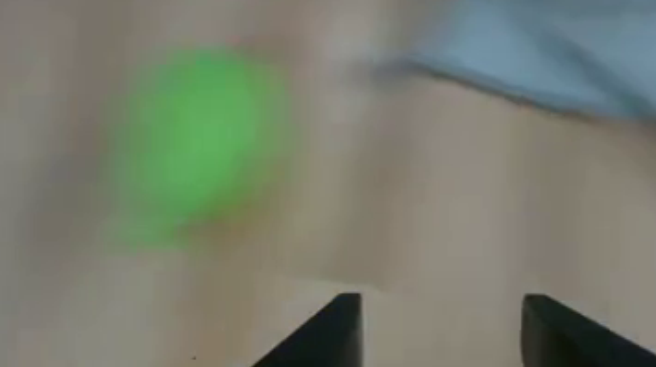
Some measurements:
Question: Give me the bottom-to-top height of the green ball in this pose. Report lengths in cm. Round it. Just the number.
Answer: 4

